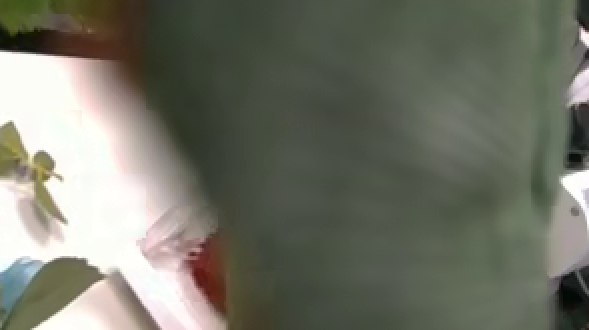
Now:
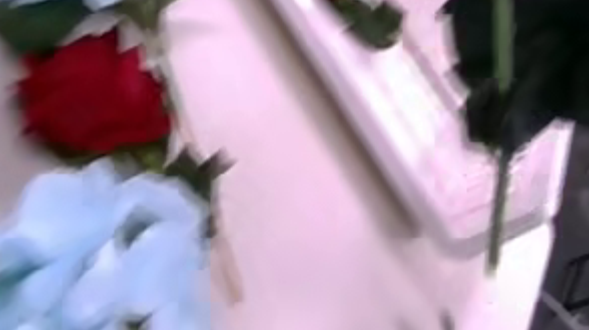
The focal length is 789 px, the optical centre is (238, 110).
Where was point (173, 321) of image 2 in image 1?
out of view
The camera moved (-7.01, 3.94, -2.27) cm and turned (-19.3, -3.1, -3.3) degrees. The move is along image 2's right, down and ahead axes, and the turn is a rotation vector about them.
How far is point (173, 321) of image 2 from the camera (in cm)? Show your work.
In image 1: out of view, so can't triangulate
Depth: about 28.2 cm
